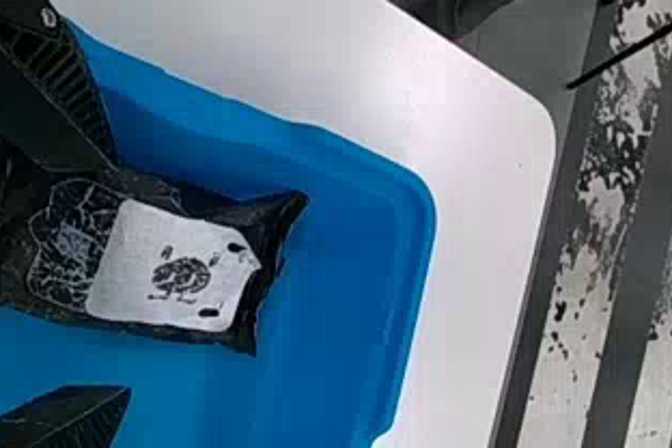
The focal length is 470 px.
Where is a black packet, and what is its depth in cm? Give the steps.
Location: (113, 250)
Edges: (107, 327), (139, 173)
Apparent span = √((139 − 107)² + (327 − 173)²) = 157 px
True span ≈ 6.6 cm
Depth = focal length × true span ÷ apparent span = 470 × 6.6 ÷ 157 = 19.8 cm
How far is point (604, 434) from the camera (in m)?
1.889
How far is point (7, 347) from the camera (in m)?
0.203
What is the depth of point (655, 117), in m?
1.849
